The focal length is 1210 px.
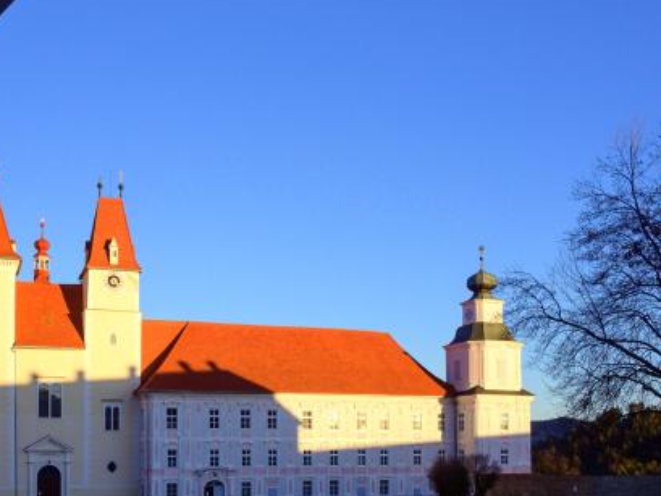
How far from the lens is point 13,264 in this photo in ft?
219

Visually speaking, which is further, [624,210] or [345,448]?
[345,448]

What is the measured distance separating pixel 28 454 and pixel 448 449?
25770mm

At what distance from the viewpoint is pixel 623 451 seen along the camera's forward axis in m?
31.5

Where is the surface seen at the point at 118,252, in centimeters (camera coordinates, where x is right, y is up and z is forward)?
(-1222, -28, 6999)

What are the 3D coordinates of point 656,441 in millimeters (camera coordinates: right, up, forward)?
(8077, -4796, 30174)

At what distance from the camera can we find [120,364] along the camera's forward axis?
226ft

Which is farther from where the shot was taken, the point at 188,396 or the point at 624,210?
the point at 188,396

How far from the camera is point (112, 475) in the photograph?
67489 mm

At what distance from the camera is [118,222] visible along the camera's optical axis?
233 feet

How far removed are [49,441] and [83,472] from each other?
8.35 feet

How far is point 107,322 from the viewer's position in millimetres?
69025

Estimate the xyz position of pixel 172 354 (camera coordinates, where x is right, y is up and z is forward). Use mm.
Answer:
(-9213, -6201, 70712)

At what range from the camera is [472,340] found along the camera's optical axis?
7720 centimetres

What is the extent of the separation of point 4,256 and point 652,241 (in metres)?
44.4

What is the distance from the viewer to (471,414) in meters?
75.6

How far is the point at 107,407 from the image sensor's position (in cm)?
6827

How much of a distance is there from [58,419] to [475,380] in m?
26.0

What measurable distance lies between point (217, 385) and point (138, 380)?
4536 millimetres

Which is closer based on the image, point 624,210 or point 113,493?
point 624,210

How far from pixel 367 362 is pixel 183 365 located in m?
12.2
